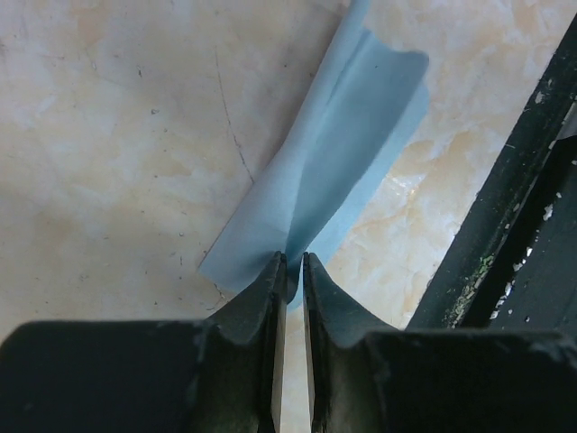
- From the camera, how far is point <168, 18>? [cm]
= 14.8
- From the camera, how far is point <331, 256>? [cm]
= 16.9
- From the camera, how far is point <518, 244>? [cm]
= 19.6
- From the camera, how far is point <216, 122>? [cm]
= 15.5
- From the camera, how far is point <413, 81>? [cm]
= 17.1
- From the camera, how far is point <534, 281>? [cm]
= 19.3
